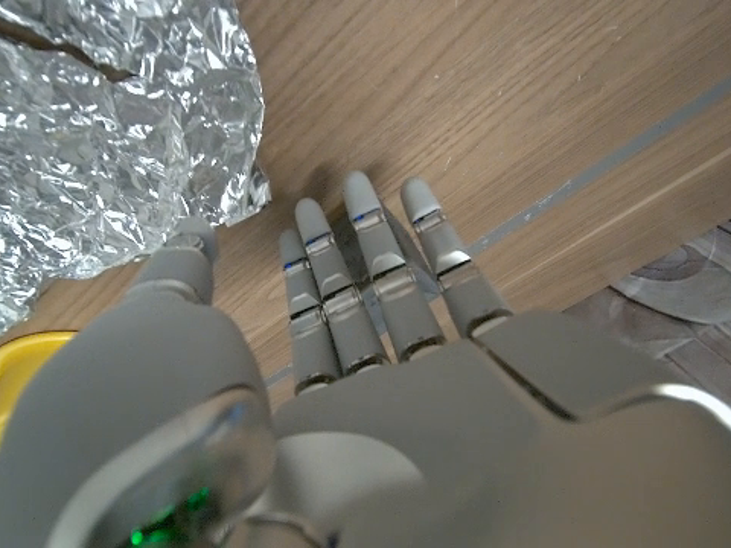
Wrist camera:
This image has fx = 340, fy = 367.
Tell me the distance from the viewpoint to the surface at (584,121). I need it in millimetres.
245 mm

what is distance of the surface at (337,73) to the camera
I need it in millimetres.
158 mm

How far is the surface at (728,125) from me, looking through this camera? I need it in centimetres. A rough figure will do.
32 cm

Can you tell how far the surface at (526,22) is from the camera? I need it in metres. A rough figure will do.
0.18 m

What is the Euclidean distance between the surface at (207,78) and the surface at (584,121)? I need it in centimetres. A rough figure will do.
24 cm

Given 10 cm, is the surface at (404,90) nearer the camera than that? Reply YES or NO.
NO

